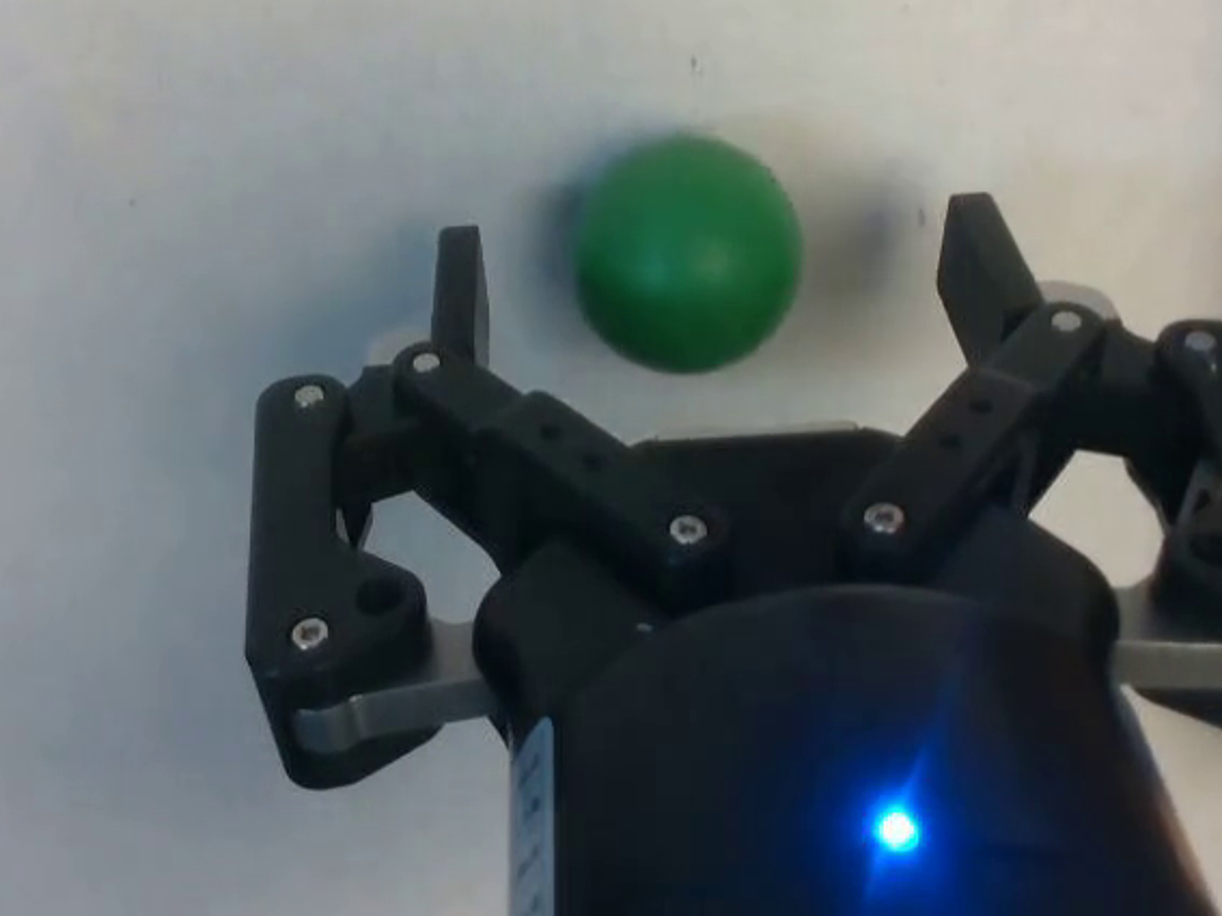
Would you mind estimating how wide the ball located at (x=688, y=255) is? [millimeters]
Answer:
About 41 millimeters across.
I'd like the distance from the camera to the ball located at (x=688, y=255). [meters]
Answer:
0.224 meters or so.
